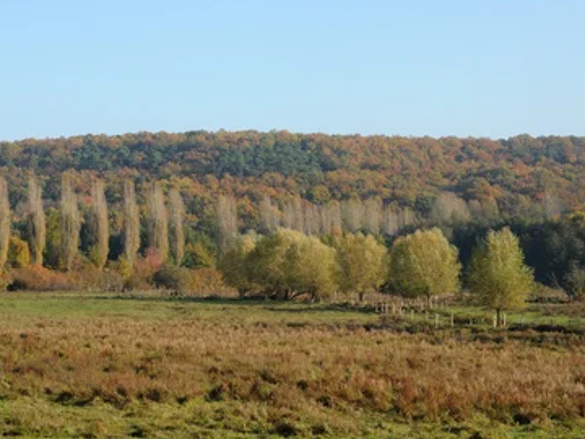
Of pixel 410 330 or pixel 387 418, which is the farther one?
pixel 410 330

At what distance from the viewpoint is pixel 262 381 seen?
911 inches

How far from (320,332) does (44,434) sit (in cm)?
2646

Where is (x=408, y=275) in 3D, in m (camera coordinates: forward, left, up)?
(69.01, -8.43, -4.08)

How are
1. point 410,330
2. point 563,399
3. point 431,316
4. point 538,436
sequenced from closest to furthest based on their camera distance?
1. point 538,436
2. point 563,399
3. point 410,330
4. point 431,316

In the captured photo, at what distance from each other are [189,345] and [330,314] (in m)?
30.6

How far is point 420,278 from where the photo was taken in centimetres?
6703

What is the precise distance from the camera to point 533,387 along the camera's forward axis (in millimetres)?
22056

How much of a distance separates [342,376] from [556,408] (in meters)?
6.34

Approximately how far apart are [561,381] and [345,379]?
207 inches

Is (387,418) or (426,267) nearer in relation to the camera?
(387,418)

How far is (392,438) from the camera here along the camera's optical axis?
16736mm

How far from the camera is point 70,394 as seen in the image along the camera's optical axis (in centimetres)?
2109

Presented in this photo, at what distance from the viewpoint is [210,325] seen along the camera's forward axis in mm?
45966

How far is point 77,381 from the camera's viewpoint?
22291 mm

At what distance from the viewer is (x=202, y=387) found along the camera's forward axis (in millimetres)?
22265

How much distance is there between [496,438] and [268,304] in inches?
2423

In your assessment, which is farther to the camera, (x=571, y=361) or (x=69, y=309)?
(x=69, y=309)

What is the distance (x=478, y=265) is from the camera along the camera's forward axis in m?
57.1

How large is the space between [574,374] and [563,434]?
816 cm

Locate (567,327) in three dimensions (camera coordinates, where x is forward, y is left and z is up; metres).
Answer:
(47.61, -13.70, -5.38)

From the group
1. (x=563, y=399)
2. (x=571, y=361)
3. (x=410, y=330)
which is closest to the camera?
(x=563, y=399)

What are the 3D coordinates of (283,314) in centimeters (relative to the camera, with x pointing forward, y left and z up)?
(6124, 59, -616)
